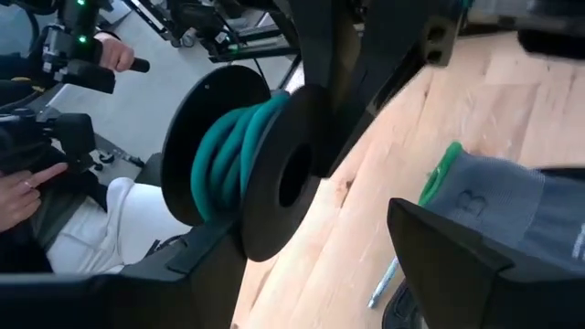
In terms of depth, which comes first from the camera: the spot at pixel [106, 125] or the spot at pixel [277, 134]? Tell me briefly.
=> Pretty sure it's the spot at pixel [277, 134].
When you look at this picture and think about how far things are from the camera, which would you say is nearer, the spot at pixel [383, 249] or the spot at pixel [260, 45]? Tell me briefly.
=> The spot at pixel [383, 249] is nearer.
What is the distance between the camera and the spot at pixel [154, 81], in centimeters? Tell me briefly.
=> The spot at pixel [154, 81] sits about 286.0 cm away.
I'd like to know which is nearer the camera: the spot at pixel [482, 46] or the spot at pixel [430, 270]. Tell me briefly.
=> The spot at pixel [430, 270] is the nearer one.
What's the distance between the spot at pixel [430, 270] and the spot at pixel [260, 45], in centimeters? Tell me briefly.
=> 55.3 cm
